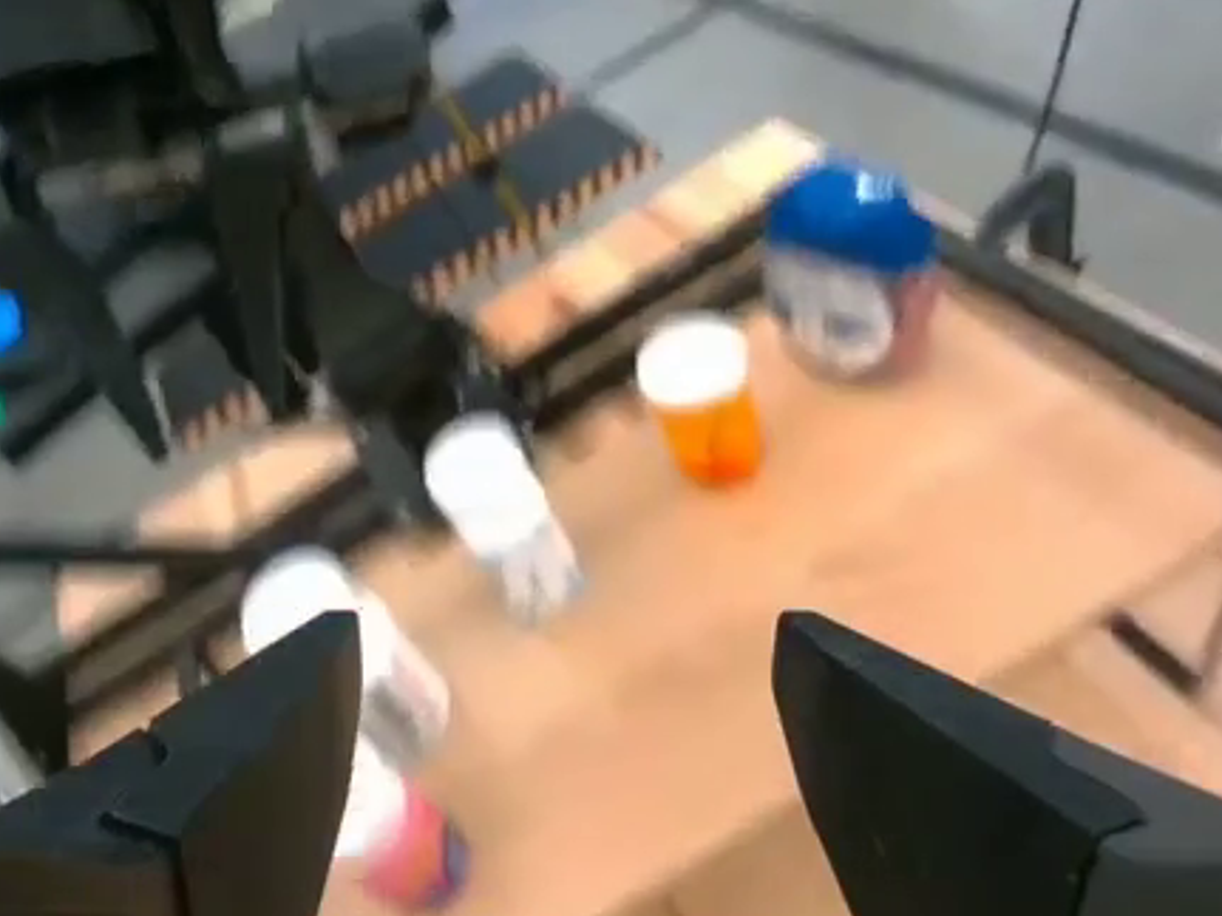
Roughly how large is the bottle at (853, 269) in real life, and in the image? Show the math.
Physical size ≈ 9.5 cm
Edge pixels: (853, 163), (853, 378)
Size in pixels = 378 − 163 = 215 px
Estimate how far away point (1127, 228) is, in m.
1.703
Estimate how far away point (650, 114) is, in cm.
256.0
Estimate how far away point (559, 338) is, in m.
0.722
